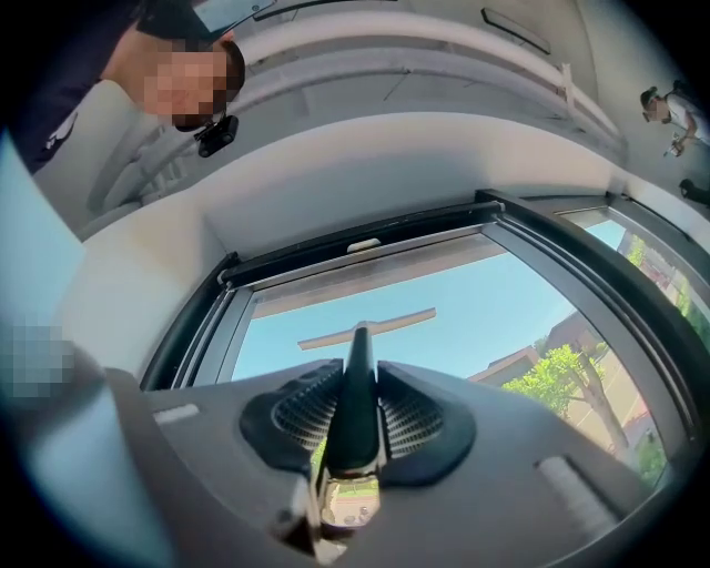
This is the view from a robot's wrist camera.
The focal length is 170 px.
i need the depth for the spot at x=249, y=148 -> 0.315 metres
What's the distance to the spot at x=225, y=337 from the camera position? -> 0.326 metres
Which one is farther, camera-wise: the spot at x=227, y=314 or the spot at x=316, y=418? -> the spot at x=227, y=314
need distance the spot at x=321, y=209 to the spot at x=249, y=148 -> 0.255 metres
Give me the range from the camera to the spot at x=321, y=209. -> 0.439 metres
depth of the spot at x=448, y=163 -> 0.387 metres
what is distance between the spot at x=448, y=163 and the spot at x=383, y=154 -> 0.197 metres
